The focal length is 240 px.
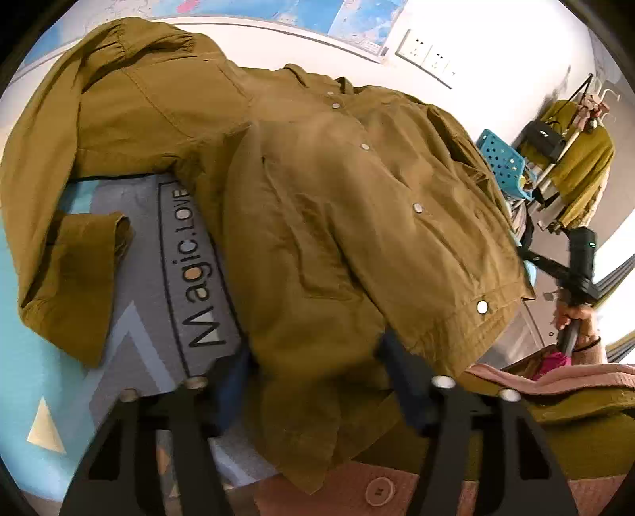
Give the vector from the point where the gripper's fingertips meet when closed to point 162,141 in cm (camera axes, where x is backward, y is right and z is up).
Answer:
(-3.9, -14.2, 15.3)

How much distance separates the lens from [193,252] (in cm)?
13.8

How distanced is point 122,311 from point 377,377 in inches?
5.74

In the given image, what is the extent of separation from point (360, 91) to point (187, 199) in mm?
470

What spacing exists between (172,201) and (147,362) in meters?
0.112

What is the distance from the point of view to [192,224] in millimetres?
148

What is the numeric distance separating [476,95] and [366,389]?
92.2 centimetres

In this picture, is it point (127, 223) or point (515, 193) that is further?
point (515, 193)

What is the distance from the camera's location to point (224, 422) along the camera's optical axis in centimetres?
6.6

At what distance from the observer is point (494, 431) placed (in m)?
0.050

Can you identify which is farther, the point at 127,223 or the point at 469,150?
the point at 469,150

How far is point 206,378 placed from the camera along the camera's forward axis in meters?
0.076

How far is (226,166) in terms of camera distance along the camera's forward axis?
0.159 m

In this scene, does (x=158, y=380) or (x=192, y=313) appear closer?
(x=158, y=380)

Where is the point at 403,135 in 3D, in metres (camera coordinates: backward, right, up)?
(-0.358, 0.148, 0.233)

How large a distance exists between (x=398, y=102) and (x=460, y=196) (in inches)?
9.53

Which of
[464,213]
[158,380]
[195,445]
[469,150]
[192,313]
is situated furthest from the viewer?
[469,150]

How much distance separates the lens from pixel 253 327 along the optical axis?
0.116 meters

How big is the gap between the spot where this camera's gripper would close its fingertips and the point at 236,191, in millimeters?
99

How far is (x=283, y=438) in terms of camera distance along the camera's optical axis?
97mm

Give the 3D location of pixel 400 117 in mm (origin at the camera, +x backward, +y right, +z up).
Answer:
(-372, 155, 285)

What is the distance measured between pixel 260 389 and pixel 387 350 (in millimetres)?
63

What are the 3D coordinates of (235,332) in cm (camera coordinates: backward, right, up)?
(-12.3, -4.4, -3.3)

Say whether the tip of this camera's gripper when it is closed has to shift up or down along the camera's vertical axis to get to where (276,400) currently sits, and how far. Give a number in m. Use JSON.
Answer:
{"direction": "down", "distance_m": 0.025}

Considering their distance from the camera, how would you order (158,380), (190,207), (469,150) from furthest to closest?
1. (469,150)
2. (190,207)
3. (158,380)

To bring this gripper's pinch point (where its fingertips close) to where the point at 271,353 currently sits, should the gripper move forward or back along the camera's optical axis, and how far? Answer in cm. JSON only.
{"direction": "back", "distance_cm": 2.4}

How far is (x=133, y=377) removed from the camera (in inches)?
3.58
